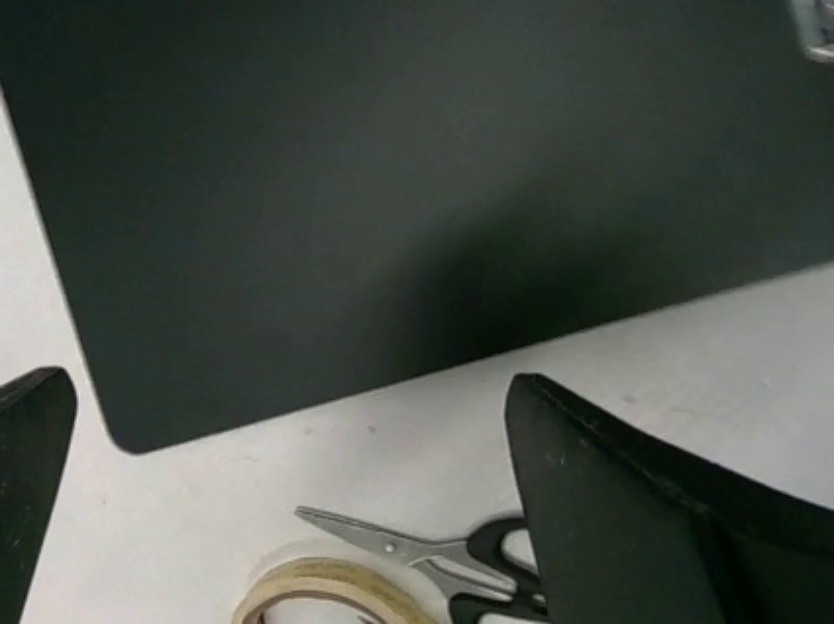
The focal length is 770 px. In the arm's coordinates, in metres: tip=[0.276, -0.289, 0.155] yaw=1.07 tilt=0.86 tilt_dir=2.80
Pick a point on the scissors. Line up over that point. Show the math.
Scissors: at (493, 585)
Where the gripper would land: (373, 331)
Gap right in the picture: about 0.046 m
Gap up in the picture: about -0.094 m
Picture right, in the arm's axes = (cos(yaw), sin(yaw)) = (cos(1.07), sin(1.07)) = (0.480, 0.877)
Picture up, in the arm's axes = (-sin(yaw), cos(yaw)) = (-0.877, 0.480)
Move = gap right * picture right + gap up * picture up = 0.046 * (0.480, 0.877) + (-0.094) * (-0.877, 0.480) = (0.105, -0.005) m
Target = tip + move = (0.276, -0.289) + (0.105, -0.005) = (0.381, -0.294) m
Distance to move = sqrt(0.105^2 + (-0.005)^2) = 0.105 m
Lined up before moving (within 0.02 m)? 0.105 >= 0.02, so no
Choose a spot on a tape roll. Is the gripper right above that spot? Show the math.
Tape roll: at (322, 579)
Where the gripper would land: (373, 331)
Gap right in the picture: about -0.016 m
Gap up in the picture: about -0.091 m
Picture right, in the arm's axes = (cos(yaw), sin(yaw)) = (cos(1.07), sin(1.07)) = (0.480, 0.877)
Picture up, in the arm's axes = (-sin(yaw), cos(yaw)) = (-0.877, 0.480)
Move = gap right * picture right + gap up * picture up = -0.016 * (0.480, 0.877) + (-0.091) * (-0.877, 0.480) = (0.072, -0.058) m
Target = tip + move = (0.276, -0.289) + (0.072, -0.058) = (0.348, -0.347) m
Distance to move = sqrt(0.072^2 + (-0.058)^2) = 0.092 m
Lined up (within 0.02 m)? 0.092 >= 0.02, so no
